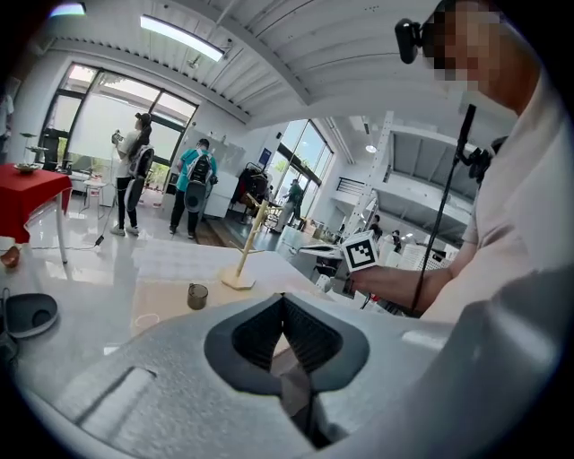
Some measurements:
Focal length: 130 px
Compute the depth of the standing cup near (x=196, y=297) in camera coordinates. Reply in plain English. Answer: The camera is 30 cm from the standing cup near (x=196, y=297).
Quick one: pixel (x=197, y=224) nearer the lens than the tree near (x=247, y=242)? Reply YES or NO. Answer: NO
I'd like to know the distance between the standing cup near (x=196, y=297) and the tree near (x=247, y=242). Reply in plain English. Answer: About 26 cm.
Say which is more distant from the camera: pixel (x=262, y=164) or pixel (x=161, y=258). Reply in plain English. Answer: pixel (x=262, y=164)
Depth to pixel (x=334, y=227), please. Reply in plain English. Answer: Looks like 642 cm.
